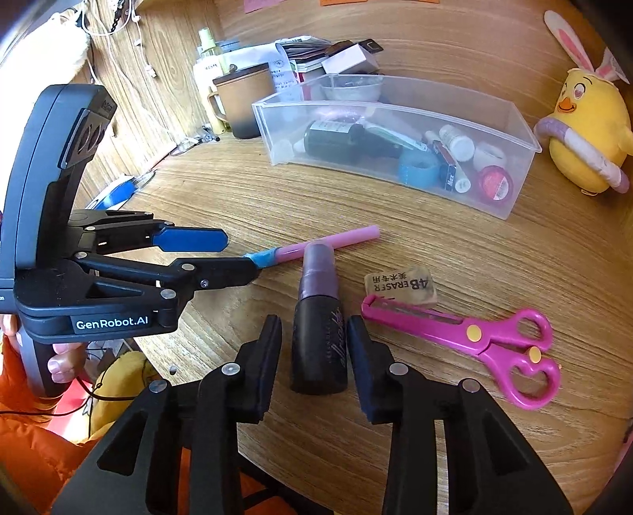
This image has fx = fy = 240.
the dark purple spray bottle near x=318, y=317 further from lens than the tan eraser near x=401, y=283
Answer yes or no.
No.
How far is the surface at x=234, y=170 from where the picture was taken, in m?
It's roughly 0.280 m from the lens.
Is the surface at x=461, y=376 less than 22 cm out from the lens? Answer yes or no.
Yes.
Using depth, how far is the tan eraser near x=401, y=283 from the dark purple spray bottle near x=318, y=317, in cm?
Approximately 5.4 cm.
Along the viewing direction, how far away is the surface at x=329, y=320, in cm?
Looks like 10.4 cm.
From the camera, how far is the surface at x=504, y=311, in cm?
Looks like 11.4 cm.
